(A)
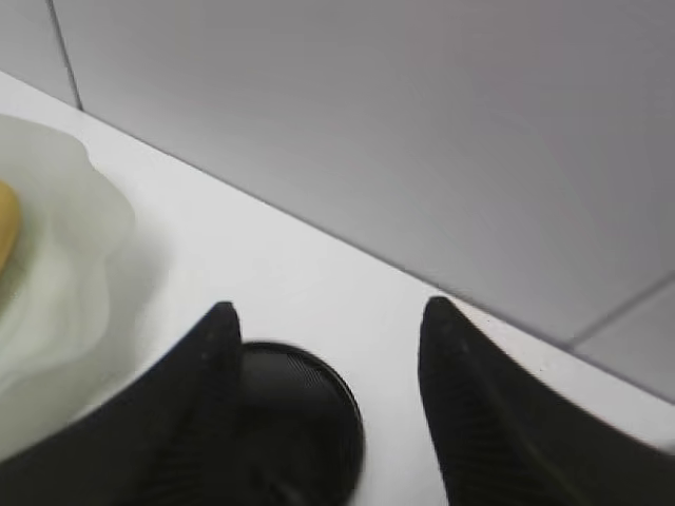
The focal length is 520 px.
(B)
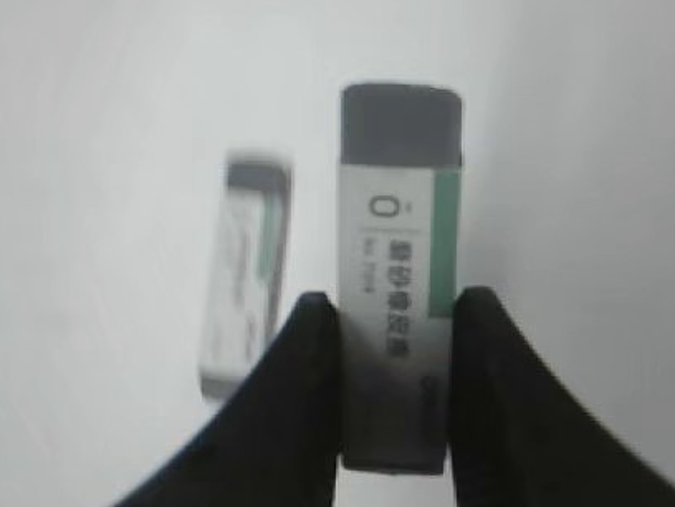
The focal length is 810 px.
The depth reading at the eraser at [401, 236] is ten centimetres.
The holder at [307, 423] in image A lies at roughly twenty-seven centimetres from the camera.
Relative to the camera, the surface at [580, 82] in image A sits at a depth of twenty-one centimetres.
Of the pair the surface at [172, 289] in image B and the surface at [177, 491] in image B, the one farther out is the surface at [172, 289] in image B.
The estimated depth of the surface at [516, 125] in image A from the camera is twenty-four centimetres.
